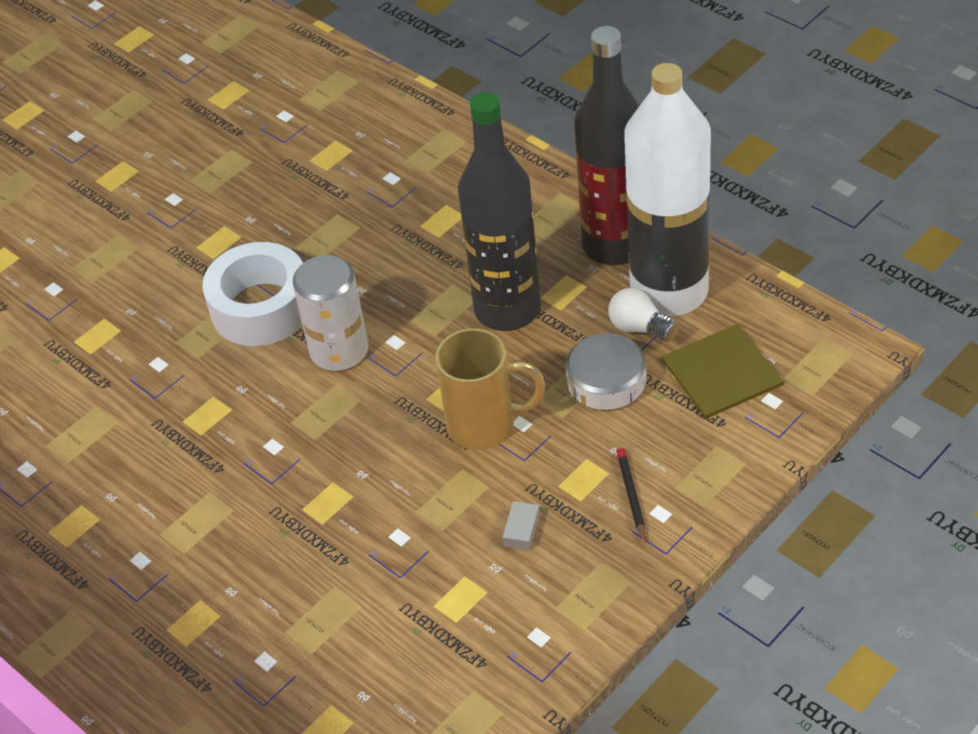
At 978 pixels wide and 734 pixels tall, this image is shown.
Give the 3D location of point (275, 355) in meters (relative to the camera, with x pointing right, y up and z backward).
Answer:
(-0.237, 0.013, -2.013)

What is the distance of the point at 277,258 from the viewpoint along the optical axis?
204.3cm

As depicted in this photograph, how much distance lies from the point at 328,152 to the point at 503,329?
37.8 cm

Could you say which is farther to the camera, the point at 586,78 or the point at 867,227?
the point at 586,78

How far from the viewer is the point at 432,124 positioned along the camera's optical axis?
2.24 metres

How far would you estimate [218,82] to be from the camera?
7.642 feet

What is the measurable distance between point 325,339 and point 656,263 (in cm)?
36.5

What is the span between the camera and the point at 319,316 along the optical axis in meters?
1.92

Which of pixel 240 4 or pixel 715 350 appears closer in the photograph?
pixel 715 350

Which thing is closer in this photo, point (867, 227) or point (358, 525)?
point (358, 525)

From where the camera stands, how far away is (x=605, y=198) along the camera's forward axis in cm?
198.1

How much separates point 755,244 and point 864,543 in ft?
2.04

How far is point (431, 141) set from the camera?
87.49 inches

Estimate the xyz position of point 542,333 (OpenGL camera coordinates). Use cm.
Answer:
(5.9, 3.7, -200.1)

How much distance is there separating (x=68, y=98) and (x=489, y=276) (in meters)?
0.71

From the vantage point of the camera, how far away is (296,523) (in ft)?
6.10

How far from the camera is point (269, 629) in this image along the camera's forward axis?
1777 mm
